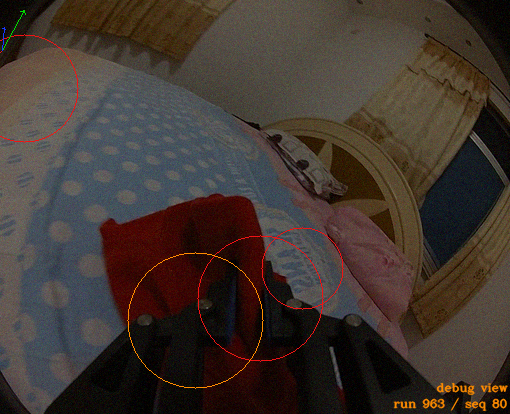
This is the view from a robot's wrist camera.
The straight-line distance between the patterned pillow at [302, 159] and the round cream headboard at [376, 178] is 476 mm.
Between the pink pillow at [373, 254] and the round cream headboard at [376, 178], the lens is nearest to the pink pillow.
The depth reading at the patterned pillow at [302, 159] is 1023 mm.
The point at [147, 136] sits 354 mm from the camera.
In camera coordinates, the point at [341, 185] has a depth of 1100 mm.
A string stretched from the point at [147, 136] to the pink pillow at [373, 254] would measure 792 mm.
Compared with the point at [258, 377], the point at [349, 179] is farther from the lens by 1019 mm.
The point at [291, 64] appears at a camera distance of 1618 mm.
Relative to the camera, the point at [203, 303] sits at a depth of 74 mm.
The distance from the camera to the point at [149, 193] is 264 mm.
